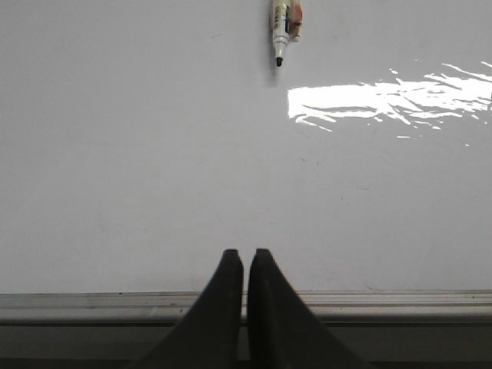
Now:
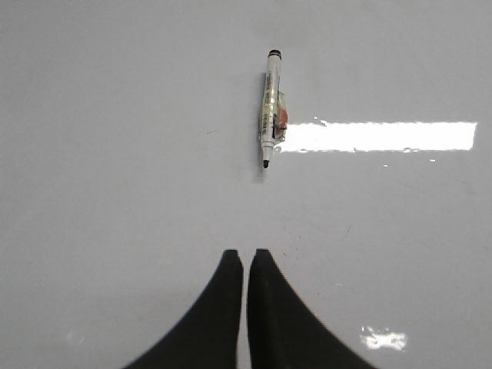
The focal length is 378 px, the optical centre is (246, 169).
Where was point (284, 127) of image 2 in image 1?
[299, 23]
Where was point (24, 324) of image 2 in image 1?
[19, 240]
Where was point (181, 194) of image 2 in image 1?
[185, 101]
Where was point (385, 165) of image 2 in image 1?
[416, 59]
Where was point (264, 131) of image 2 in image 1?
[275, 26]
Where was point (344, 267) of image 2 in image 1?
[370, 170]
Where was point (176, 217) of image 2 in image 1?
[180, 125]
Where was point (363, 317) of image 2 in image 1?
[394, 222]
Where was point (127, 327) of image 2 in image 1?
[131, 240]
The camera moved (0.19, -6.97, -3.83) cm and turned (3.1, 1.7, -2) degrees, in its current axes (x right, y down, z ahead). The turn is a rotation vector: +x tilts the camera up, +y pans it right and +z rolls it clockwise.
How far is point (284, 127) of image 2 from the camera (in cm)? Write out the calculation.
Same point in image 1: (299, 23)
Lens distortion: small
Without the rotation = (299, 23) rotated by (-3.1, -1.7, 2) degrees = (291, 48)
Disparity in y = 48 - 127 = -79 px
Pixels from centre = 48 - 169 = -121 px
Depth = (focal length * move down - pixels from centre * move ahead) / disparity = (378 * (-6.97) - (-121) * (-3.83)) / (-79) = (-2634.66 - 463.43) / (-79) = -3098.09 / (-79) = 39.2 cm
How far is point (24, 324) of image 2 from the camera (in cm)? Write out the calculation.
Same point in image 1: (19, 240)
Lens distortion: small
Without the rotation = (19, 240) rotated by (-3.1, -1.7, 2) degrees = (-2, 255)
Disparity in y = 255 - 324 = -69 px
Pixels from centre = 255 - 169 = 86 px
Depth = (focal length * move down - pixels from centre * move ahead) / disparity = (378 * (-6.97) - 86 * (-3.83)) / (-69) = (-2634.66 - (-329.38)) / (-69) = -2305.28 / (-69) = 33.4 cm
